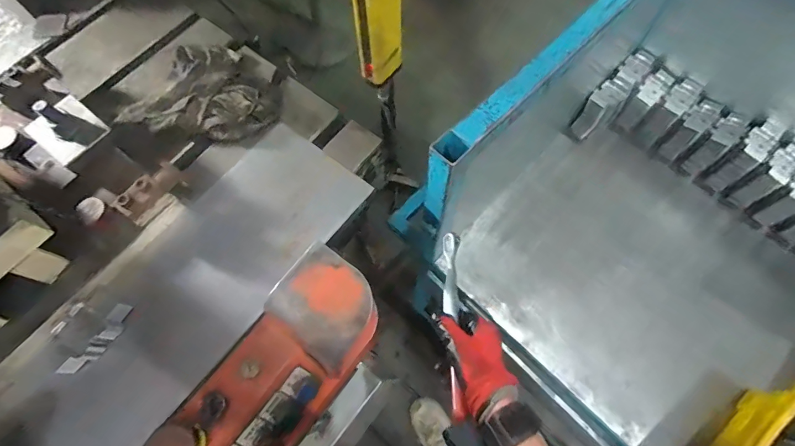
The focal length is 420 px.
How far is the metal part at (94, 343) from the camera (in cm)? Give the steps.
Endpoints: (131, 305), (68, 374)
True size: about 12.1 cm
Apparent size = sqrt((131 - 68)^2 + (374 - 305)^2) = 93 px
Distance from the camera = focal length * true size / apparent size = 420 * 12.1 / 93 = 54.6 cm
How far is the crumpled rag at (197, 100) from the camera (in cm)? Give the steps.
Endpoints: (130, 104), (269, 128)
True size: about 22.8 cm
Apparent size = sqrt((269 - 130)^2 + (128 - 104)^2) = 141 px
Distance from the camera = focal length * true size / apparent size = 420 * 22.8 / 141 = 67.9 cm
